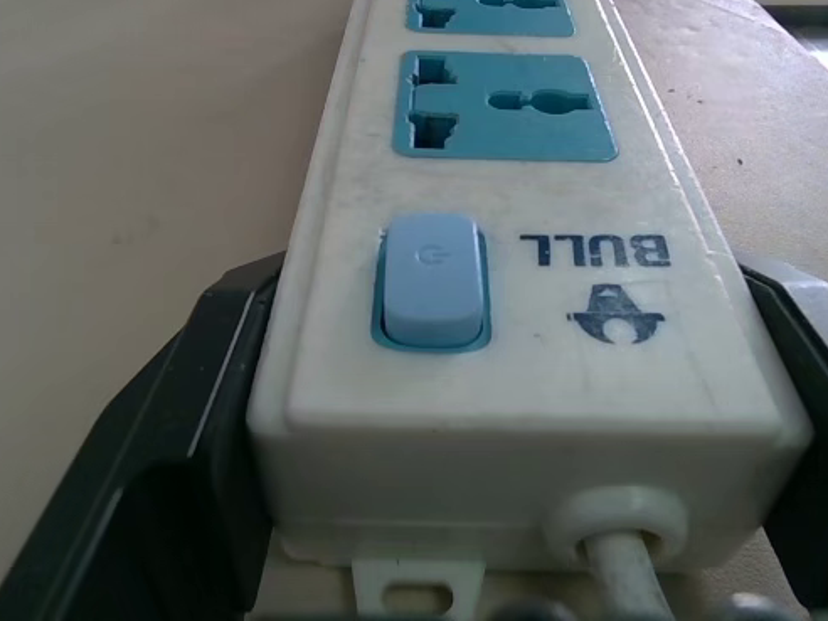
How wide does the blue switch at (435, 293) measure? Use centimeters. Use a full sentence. A grasp on the blue switch at (435, 293) requires a jaw opening of about 1.1cm.
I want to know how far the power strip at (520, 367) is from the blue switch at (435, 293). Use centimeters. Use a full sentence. A string stretched from the power strip at (520, 367) to the blue switch at (435, 293) would measure 1.2cm.
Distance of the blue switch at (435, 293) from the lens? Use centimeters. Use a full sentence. Judging by eye, the blue switch at (435, 293) is 7.0cm from the camera.
